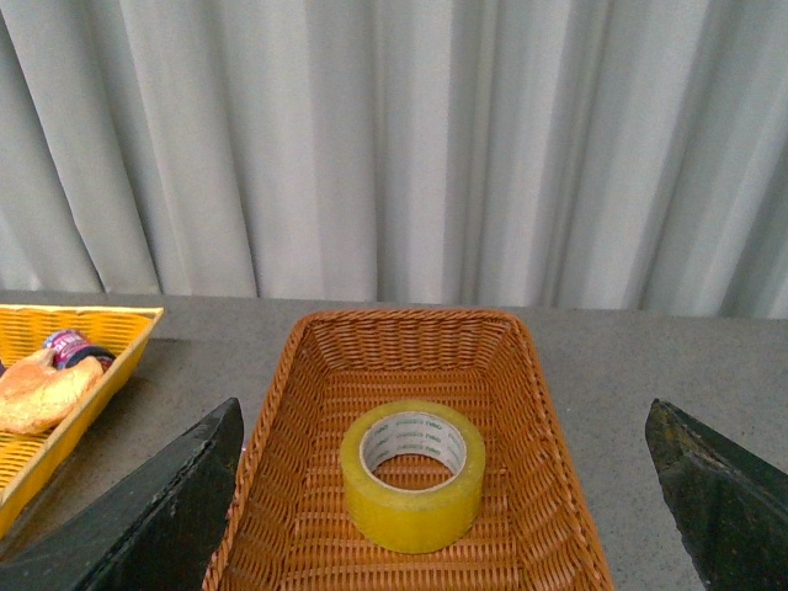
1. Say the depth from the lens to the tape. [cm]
33.6 cm
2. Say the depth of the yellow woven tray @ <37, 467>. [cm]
38.5 cm
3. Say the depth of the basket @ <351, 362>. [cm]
54.3 cm
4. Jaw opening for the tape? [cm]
10.0 cm
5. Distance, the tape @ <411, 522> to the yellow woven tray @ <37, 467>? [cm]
30.0 cm
